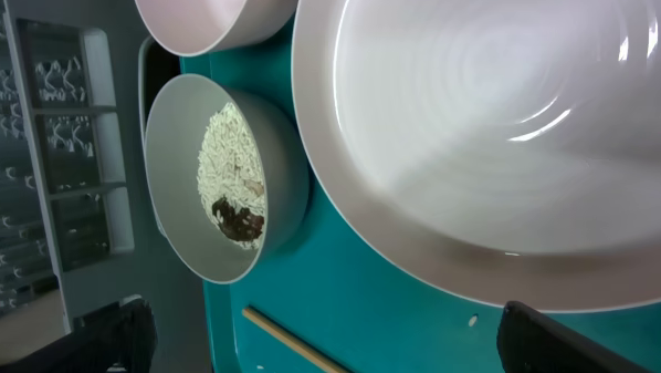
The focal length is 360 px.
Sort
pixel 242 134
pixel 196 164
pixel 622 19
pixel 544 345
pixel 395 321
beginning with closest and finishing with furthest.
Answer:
pixel 544 345
pixel 622 19
pixel 395 321
pixel 242 134
pixel 196 164

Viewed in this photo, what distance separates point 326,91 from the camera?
184 mm

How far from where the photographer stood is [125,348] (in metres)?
0.081

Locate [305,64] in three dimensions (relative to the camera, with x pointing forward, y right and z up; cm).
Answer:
(17.8, -1.2, 6.0)

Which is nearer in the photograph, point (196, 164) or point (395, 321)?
point (395, 321)

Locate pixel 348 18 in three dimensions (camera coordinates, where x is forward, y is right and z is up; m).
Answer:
(0.173, 0.009, 0.081)

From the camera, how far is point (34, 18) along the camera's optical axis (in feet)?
0.661

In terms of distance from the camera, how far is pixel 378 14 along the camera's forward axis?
0.548 feet

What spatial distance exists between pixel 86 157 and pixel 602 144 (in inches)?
11.02

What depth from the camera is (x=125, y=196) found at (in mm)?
255

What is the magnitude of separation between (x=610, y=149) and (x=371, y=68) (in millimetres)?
102

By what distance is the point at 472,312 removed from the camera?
17.0cm

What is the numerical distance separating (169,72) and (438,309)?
0.242 meters

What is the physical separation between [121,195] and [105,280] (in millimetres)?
62

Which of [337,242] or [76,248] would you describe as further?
[76,248]

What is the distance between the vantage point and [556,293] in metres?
0.132

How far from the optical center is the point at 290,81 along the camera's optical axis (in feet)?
0.693

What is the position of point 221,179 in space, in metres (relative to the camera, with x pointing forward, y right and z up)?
(0.237, -0.072, 0.004)

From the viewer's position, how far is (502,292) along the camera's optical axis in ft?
0.467

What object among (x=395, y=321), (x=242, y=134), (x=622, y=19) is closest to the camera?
(x=622, y=19)

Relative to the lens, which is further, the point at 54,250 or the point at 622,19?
the point at 54,250

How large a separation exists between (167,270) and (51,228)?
0.290 feet

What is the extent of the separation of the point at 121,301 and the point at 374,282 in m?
0.193
